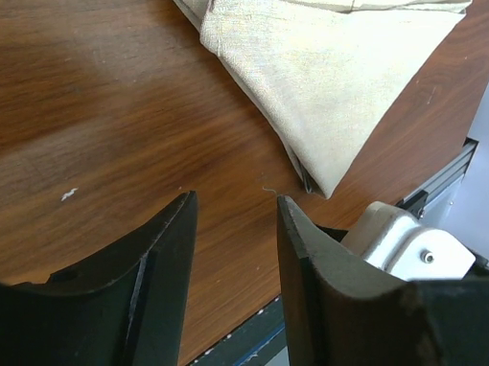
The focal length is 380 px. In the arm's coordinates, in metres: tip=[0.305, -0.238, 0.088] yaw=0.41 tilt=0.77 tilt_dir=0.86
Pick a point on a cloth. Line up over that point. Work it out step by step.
Cloth: pixel (321, 4)
Going straight down, the gripper lands at: (145, 129)
Offset right in the image ≈ 0.132 m
Offset up in the image ≈ 0.047 m
Image right, in the arm's axes = (cos(yaw), sin(yaw)) = (cos(0.41), sin(0.41)) = (0.917, 0.399)
Image up, in the arm's axes = (-sin(yaw), cos(yaw)) = (-0.399, 0.917)
Move = offset right × image right + offset up × image up = 0.132 × (0.917, 0.399) + 0.047 × (-0.399, 0.917) = (0.102, 0.096) m
New position = tip + move = (0.305, -0.238) + (0.102, 0.096) = (0.407, -0.142) m
Length of the move = √(0.102² + 0.096²) = 0.140 m
Already lined up (within 0.02 m)? 0.140 ≥ 0.02, so no
